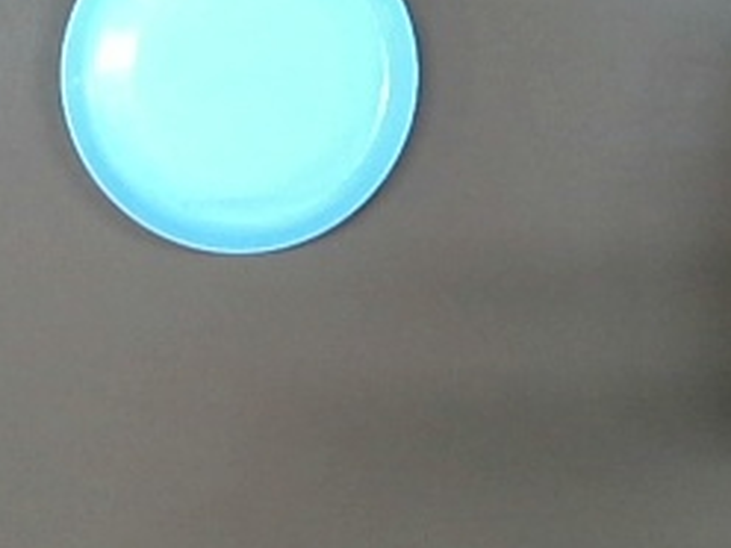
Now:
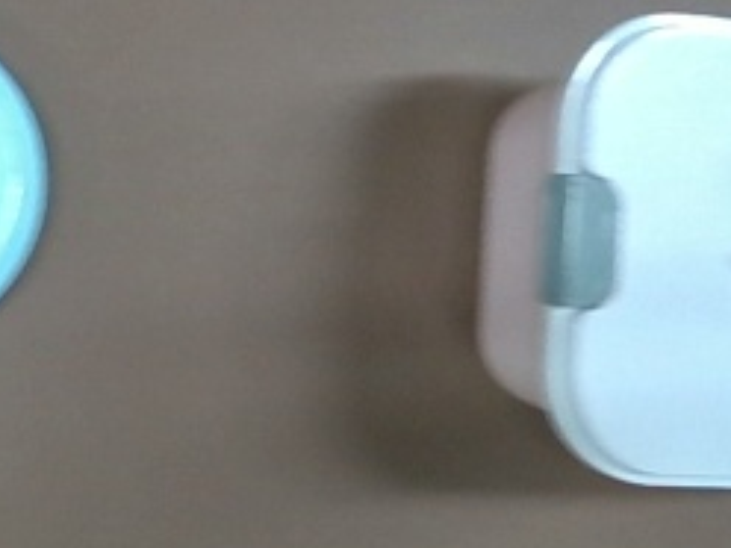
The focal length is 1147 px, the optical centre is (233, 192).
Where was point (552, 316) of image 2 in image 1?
out of view
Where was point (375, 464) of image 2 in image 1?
out of view
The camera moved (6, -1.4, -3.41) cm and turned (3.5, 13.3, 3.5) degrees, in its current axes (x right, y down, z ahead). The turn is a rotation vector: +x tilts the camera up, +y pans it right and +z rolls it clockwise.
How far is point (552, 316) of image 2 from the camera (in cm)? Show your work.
Match in image 1: out of view, so can't triangulate
Estimated depth ≈ 56.3 cm
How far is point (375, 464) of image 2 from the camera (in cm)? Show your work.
Match in image 1: out of view, so can't triangulate
Estimated depth ≈ 69.7 cm
